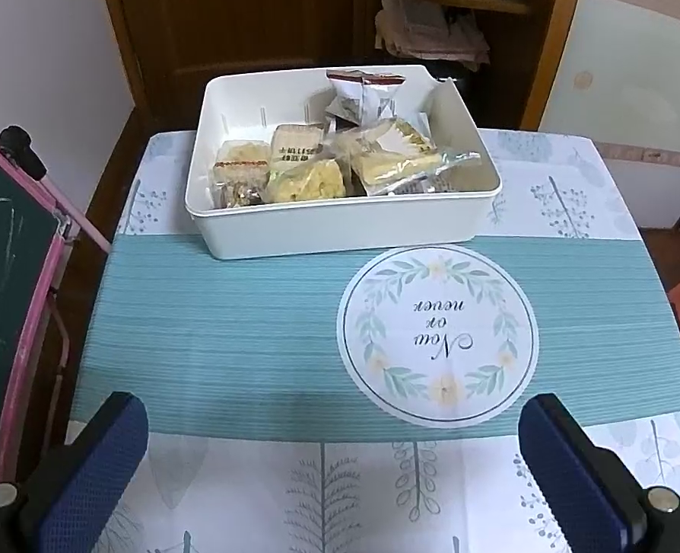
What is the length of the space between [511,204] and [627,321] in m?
0.200

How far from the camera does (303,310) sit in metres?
0.456

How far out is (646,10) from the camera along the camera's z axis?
74.6cm

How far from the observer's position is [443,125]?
0.569 m

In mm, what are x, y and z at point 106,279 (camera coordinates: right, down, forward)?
(-259, 5, 474)

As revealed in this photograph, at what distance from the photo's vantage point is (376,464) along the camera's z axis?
0.371 meters

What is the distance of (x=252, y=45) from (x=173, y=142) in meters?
1.091

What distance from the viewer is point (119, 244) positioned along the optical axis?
0.501 m

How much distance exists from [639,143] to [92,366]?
4.430ft

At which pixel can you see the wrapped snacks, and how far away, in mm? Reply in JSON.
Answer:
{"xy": [324, 171], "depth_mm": 464}

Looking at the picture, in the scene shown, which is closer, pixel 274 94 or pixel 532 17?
pixel 274 94

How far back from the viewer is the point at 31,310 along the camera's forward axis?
595 mm

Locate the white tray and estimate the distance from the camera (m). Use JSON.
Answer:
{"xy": [332, 228], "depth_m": 0.457}

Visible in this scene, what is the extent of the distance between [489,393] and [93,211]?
4.434 feet

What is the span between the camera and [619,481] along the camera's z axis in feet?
0.239

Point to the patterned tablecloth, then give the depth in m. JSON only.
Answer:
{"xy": [217, 316], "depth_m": 0.452}

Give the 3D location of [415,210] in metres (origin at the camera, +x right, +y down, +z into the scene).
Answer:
(0.073, -0.063, 0.443)

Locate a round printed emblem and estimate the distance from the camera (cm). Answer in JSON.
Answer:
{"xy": [438, 335], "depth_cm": 44.1}

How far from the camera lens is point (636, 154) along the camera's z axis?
1.110 metres

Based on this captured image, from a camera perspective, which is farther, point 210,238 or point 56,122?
point 56,122
